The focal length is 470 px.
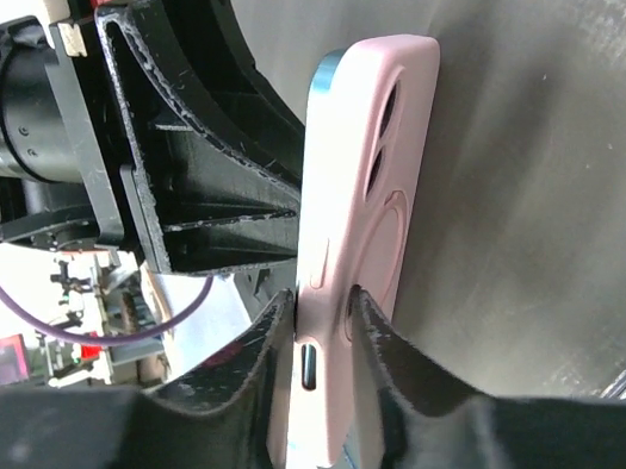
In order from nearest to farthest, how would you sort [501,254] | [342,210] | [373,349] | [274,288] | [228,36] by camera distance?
[373,349]
[342,210]
[501,254]
[228,36]
[274,288]

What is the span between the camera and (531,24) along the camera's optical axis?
13.1 centimetres

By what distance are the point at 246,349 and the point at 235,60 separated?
13.0cm

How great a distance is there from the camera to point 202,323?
21.97 inches

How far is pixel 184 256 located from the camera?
0.19 meters

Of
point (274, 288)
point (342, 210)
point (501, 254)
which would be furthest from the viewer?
point (274, 288)

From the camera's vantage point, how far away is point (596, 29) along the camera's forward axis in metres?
0.12

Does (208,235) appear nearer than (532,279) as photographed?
No

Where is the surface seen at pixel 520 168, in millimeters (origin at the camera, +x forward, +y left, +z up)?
(142, -65, 21)

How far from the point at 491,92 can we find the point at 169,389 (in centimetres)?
12.9

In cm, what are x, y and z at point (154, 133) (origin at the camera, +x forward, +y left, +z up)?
(16.2, 5.4, 3.4)

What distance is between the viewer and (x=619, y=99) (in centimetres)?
11.3

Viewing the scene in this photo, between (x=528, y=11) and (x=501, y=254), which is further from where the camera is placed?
(x=501, y=254)

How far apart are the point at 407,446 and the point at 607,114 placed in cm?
10.8

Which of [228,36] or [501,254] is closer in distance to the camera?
[501,254]

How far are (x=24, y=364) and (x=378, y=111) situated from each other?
366.8 cm

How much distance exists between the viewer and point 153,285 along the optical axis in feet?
2.55

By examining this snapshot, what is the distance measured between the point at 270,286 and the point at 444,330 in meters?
0.17

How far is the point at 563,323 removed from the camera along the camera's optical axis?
13.7 centimetres

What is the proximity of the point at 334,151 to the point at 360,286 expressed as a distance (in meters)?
0.05

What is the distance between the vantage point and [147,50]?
13.8 centimetres

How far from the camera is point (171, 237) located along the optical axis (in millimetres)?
182

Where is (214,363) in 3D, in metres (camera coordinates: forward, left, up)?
(0.089, 0.019, -0.024)
